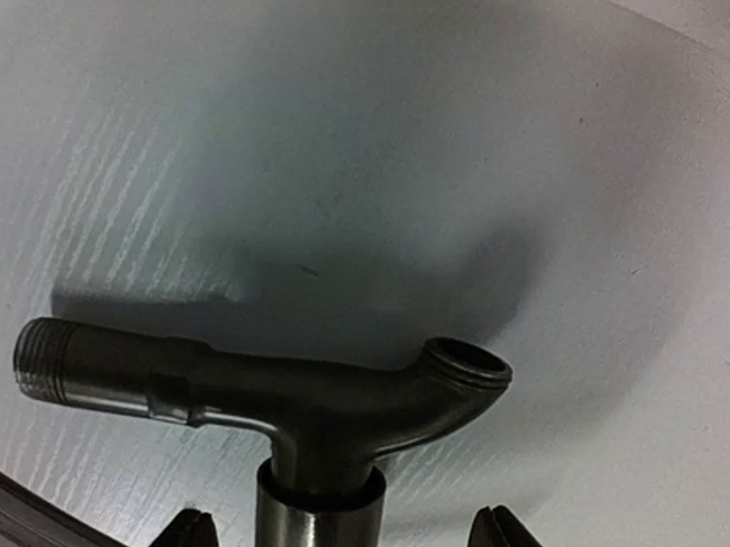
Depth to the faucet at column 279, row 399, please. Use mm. 105
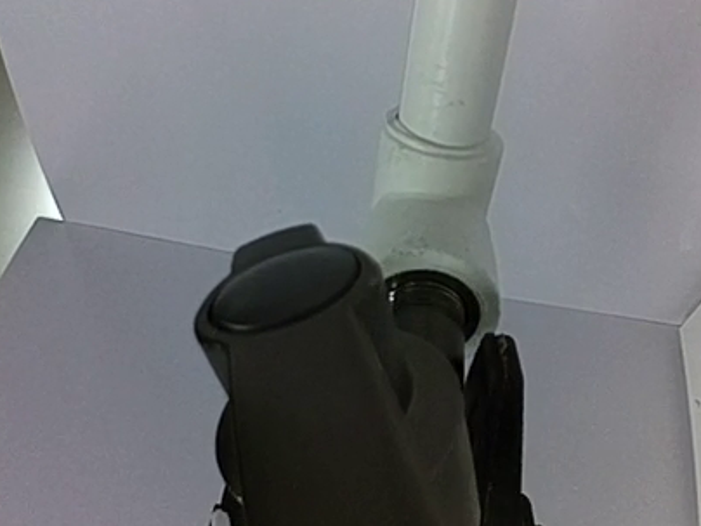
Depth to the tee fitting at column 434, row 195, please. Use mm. 144
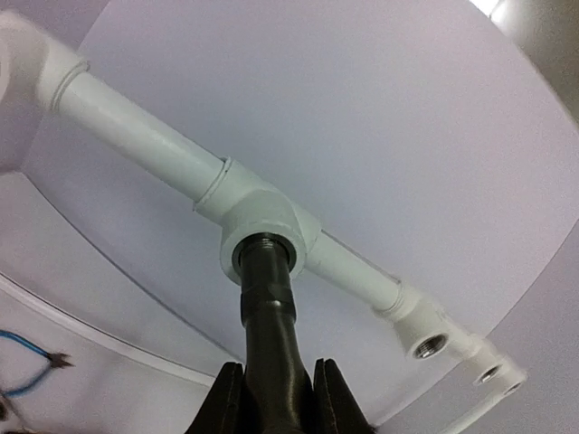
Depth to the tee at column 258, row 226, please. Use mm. 124
